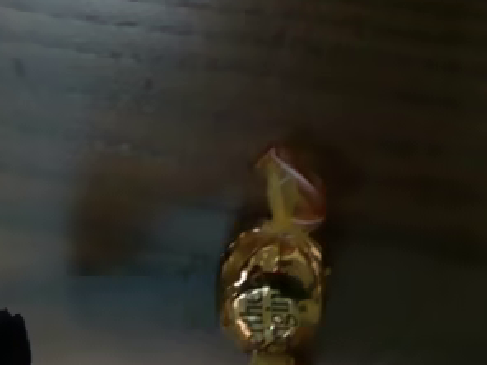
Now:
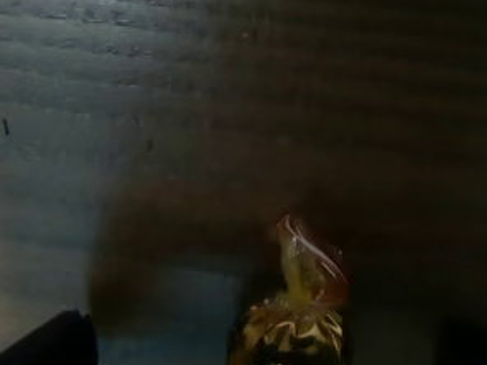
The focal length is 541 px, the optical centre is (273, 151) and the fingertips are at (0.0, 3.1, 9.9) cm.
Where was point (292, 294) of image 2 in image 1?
[277, 220]
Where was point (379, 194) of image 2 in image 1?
[360, 132]
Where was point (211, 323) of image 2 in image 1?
[198, 255]
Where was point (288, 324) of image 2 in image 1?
[272, 247]
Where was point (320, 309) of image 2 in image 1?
[300, 235]
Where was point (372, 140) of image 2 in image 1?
[354, 81]
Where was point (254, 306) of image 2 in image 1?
[242, 234]
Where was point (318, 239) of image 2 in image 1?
[302, 168]
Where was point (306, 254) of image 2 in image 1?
[290, 180]
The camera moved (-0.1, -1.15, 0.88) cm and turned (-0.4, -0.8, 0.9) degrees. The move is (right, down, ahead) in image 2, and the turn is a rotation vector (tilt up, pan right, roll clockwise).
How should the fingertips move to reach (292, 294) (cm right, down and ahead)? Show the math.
In image 1: (277, 220)
Lens distortion: small
Without the rotation = (277, 220) rotated by (0.4, 0.8, -0.9) degrees = (286, 216)
Disparity in y = 216 - 294 = -78 px
Pixels from centre = 216 - 151 = 65 px
Depth = (focal length * move down - pixels from centre * move ahead) / disparity = (541 * (-1.15) - 65 * 0.88) / (-78) = (-622.15 - 57.2) / (-78) = -679.35 / (-78) = 8.7 cm
Right of the camera = (x - centre x) * depth / focal length = (292 - 273) * 8.7 / 541 = 0.3 cm
Down from the camera = (y - centre y) * depth / focal length = (294 - 151) * 8.7 / 541 = 2.3 cm
From the fingertips = (right, down, depth) - fingertips = (0.3, 2.3, 8.7) - (0.0, 3.1, 9.9) = (0.3, -0.8, -1.2) cm
Between the fingers? maybe
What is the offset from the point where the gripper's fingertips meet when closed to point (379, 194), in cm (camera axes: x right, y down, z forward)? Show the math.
In image 1: (360, 132)
Lens distortion: small
Without the rotation = (360, 132) rotated by (0.4, 0.8, -0.9) degrees = (367, 127)
Disparity in y = 127 - 194 = -67 px
Pixels from centre = 127 - 151 = -24 px
Depth = (focal length * move down - pixels from centre * move ahead) / disparity = (541 * (-1.15) - (-24) * 0.88) / (-67) = (-622.15 - (-21.12)) / (-67) = -601.03 / (-67) = 9.0 cm
Right of the camera = (x - centre x) * depth / focal length = (379 - 273) * 9.0 / 541 = 1.8 cm
Down from the camera = (y - centre y) * depth / focal length = (194 - 151) * 9.0 / 541 = 0.7 cm
From the fingertips = (right, down, depth) - fingertips = (1.8, 0.7, 9.0) - (0.0, 3.1, 9.9) = (1.8, -2.4, -0.9) cm
Between the fingers? no
